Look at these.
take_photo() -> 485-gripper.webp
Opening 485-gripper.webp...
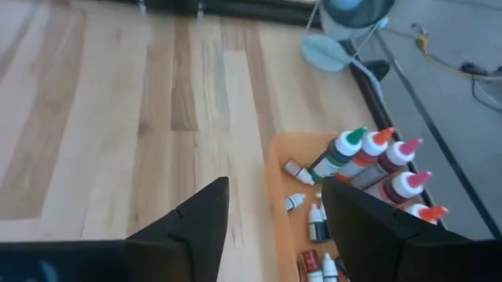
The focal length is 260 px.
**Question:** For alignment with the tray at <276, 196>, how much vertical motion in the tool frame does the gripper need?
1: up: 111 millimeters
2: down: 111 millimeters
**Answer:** 2

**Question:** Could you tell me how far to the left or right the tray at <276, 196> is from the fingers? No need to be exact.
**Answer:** Right: 19 millimeters.

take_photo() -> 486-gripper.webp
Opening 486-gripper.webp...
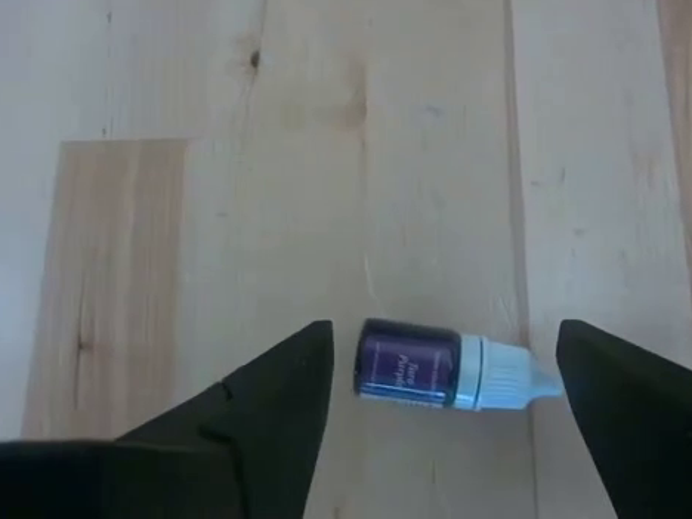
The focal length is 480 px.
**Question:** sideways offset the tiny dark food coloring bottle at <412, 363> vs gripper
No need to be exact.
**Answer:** Left: 8 millimeters.

